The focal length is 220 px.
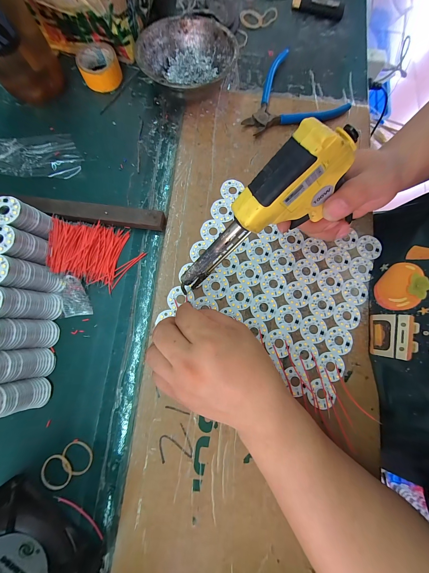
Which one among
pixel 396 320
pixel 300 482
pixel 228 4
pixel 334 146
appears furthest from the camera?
pixel 228 4

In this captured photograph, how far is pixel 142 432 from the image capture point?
0.226 metres

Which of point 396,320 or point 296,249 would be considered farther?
point 296,249

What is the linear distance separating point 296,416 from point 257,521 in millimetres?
134

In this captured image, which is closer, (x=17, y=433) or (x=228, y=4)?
(x=17, y=433)

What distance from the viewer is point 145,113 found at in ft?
0.998

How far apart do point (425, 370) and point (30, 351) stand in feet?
1.234

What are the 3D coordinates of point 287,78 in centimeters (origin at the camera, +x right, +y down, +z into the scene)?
(10.7, -30.7, 31.8)

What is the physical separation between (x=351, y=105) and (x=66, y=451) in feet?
1.827

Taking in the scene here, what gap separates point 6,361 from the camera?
20.5cm

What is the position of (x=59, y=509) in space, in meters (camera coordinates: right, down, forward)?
(-0.155, 0.222, 0.215)

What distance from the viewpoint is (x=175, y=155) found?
0.291m

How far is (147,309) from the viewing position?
0.832 ft

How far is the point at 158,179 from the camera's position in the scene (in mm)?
285

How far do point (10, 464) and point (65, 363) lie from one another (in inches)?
4.27

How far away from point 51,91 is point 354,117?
0.420m

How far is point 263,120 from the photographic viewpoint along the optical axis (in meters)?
0.290

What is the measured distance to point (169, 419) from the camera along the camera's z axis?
229 mm

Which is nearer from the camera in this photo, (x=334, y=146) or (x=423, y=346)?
(x=334, y=146)

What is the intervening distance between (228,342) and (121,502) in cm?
20.9

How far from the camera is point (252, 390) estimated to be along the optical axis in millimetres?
166

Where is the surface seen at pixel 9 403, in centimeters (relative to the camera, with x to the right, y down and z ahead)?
(-19.4, 11.0, 20.3)

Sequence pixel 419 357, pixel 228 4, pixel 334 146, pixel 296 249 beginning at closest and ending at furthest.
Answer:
pixel 334 146 < pixel 419 357 < pixel 296 249 < pixel 228 4
